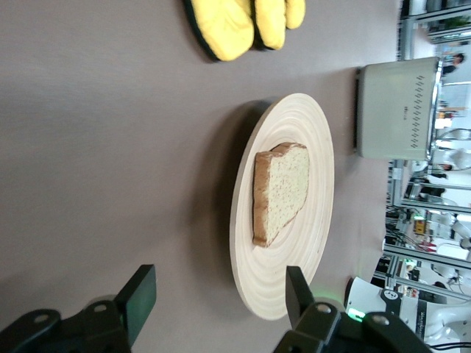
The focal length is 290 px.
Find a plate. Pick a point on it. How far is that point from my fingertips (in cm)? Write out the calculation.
Where the fingertips would meet: at (219, 287), depth ≈ 16.4 cm
Plate: at (295, 119), depth ≈ 38.9 cm
Forward = object depth − fingertip depth = 38.9 − 16.4 = 22.5 cm
Right of the fingertips ≈ 8.9 cm
Down from the fingertips ≈ -14.4 cm
Total distance = √(forward² + right² + down²) = √(22.5² + 8.9² + (-14.4)²) = 28.2 cm
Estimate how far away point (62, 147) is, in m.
0.18
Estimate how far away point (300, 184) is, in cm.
41.6
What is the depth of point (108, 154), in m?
0.21
